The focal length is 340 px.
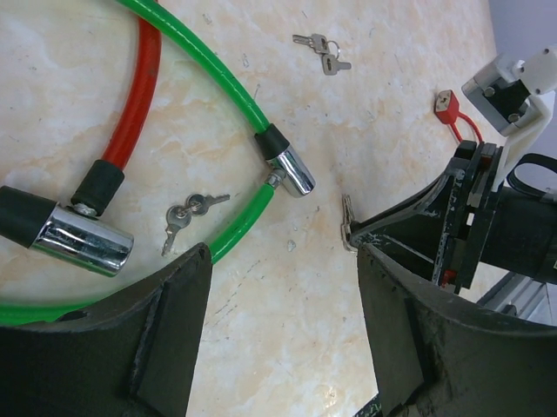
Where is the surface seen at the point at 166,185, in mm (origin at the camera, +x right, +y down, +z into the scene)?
(-72, -15, 209)

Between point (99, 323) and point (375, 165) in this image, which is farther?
point (375, 165)

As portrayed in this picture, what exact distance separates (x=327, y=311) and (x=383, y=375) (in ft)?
0.599

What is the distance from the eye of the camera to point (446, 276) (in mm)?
248

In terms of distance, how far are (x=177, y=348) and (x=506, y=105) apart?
0.207 m

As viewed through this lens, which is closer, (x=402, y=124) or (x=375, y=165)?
(x=375, y=165)

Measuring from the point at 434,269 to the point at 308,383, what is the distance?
133 mm

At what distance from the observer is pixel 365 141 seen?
0.344 m

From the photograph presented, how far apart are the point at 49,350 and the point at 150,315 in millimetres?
36

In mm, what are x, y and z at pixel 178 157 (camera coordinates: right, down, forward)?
(-66, -33, 216)

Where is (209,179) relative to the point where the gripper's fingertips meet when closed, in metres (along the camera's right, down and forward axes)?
(-0.050, -0.039, 0.079)

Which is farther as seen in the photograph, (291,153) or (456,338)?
(291,153)

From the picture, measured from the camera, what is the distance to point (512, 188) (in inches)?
9.28

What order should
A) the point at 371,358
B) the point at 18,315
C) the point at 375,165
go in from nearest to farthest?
the point at 18,315, the point at 371,358, the point at 375,165

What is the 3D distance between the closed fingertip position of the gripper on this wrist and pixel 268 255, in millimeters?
107

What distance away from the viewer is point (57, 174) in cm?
17.3

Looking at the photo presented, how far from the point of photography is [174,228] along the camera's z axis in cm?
20.9

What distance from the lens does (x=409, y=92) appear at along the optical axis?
1.347 feet

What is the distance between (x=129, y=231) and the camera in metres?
0.193

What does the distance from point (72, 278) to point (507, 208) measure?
0.262 metres

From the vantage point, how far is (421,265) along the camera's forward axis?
0.875 feet

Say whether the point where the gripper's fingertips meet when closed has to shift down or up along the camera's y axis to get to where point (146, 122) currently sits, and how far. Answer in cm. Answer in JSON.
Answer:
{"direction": "up", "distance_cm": 7.1}

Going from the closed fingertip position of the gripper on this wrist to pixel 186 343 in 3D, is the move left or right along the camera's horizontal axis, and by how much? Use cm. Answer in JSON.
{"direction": "left", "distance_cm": 3.3}

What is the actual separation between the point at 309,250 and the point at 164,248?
0.121 meters

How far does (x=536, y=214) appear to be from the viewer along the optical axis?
21.3cm

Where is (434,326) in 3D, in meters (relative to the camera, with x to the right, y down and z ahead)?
(0.033, 0.025, 0.073)

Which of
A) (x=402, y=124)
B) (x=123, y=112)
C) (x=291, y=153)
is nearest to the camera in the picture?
(x=123, y=112)
